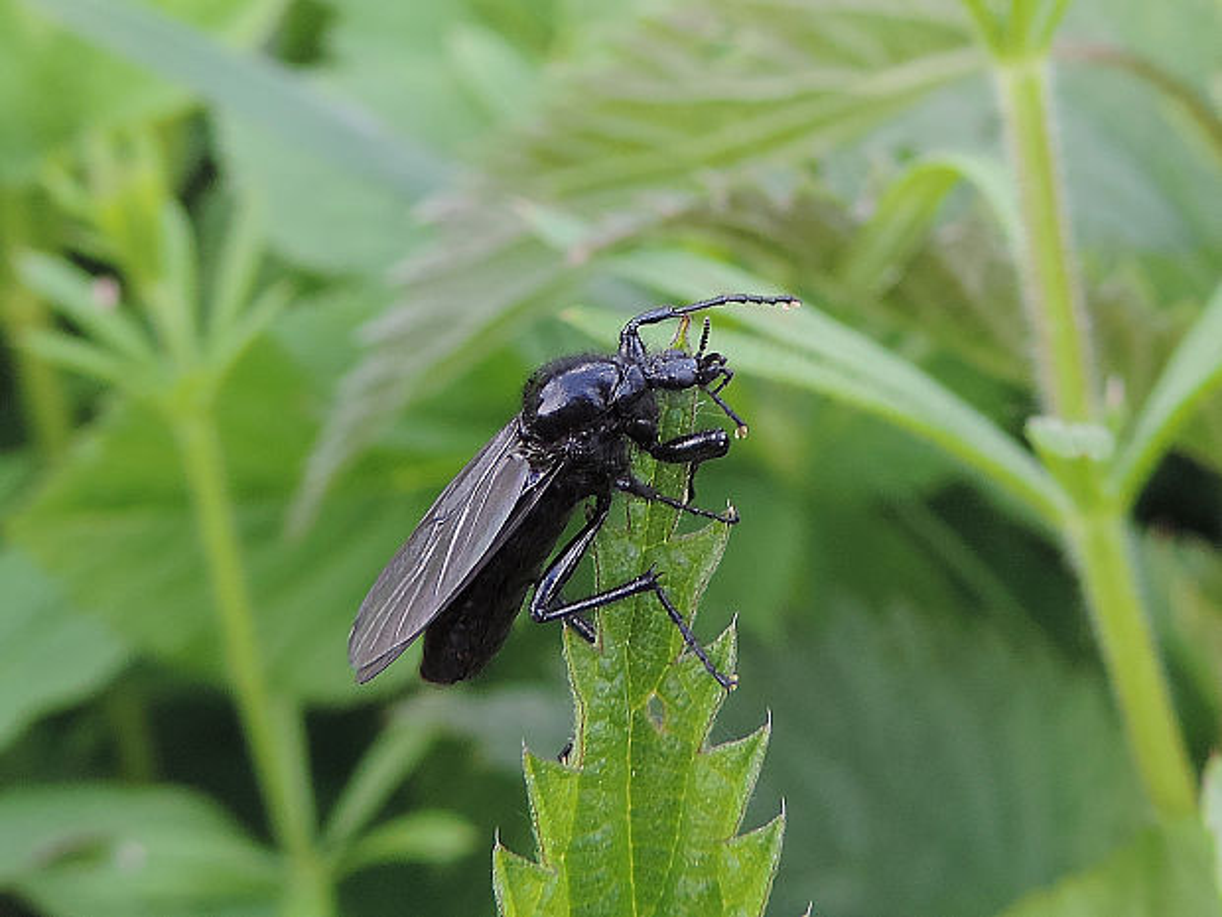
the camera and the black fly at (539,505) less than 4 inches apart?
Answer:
yes
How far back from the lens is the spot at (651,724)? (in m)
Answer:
~0.04 meters
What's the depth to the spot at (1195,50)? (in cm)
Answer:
~6 centimeters
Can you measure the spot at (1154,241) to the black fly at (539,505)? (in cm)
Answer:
~2 centimeters
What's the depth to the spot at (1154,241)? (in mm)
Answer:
~56 millimeters
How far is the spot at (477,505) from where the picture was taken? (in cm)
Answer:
~5 centimeters
